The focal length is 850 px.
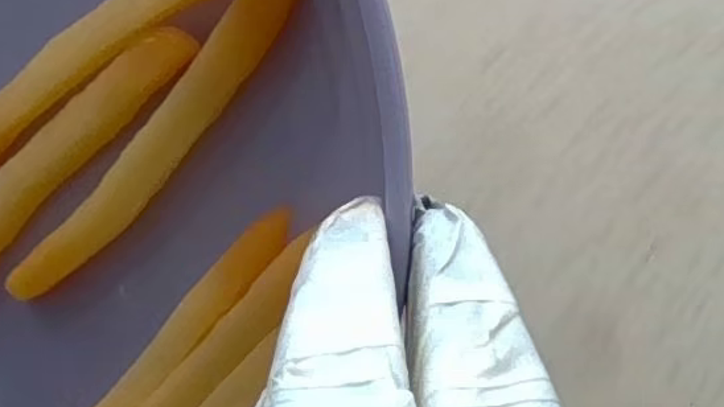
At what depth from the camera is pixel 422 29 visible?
0.30 m

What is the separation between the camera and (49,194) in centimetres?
17.5

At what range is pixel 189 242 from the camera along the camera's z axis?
0.557 feet

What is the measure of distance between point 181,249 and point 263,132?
31 mm

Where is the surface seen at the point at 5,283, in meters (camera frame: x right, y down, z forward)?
(-0.077, 0.017, 0.180)

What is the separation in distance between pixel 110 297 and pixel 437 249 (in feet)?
0.31

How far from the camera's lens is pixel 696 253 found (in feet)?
0.92

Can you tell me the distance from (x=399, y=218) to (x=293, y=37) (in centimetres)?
4.9

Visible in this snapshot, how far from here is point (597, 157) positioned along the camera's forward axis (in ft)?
0.94

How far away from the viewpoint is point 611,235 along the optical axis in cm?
28.4

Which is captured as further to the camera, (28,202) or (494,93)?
(494,93)

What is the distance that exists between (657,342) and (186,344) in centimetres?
17.5

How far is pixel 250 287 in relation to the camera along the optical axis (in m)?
0.16

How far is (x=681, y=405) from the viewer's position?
10.82 inches

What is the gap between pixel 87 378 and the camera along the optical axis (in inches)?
7.14

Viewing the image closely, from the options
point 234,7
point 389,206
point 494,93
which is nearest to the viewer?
point 389,206

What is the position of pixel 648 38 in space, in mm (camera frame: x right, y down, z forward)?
(92, -53, 288)

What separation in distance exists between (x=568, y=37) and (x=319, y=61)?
6.46 inches

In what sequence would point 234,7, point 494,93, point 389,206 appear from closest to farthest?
point 389,206 → point 234,7 → point 494,93

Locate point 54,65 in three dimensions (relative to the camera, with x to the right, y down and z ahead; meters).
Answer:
(-0.060, -0.027, 0.165)

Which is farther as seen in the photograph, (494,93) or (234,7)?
(494,93)

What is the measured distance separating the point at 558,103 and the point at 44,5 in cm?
17.4
